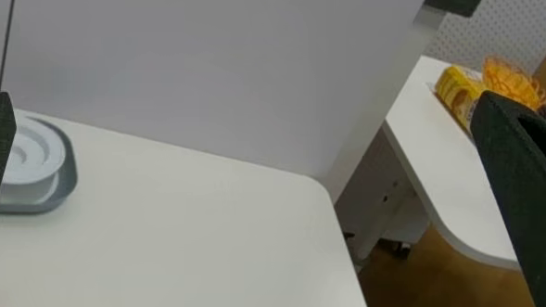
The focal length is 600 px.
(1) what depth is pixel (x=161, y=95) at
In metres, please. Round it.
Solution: 0.66 m
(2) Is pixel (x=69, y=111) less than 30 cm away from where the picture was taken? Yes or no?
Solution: No
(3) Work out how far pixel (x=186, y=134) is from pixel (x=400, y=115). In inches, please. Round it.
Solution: 17 in
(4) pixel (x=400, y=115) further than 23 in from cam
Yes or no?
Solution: Yes
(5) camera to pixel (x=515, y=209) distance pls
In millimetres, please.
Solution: 107 mm
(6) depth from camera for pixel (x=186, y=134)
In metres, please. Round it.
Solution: 0.70 m
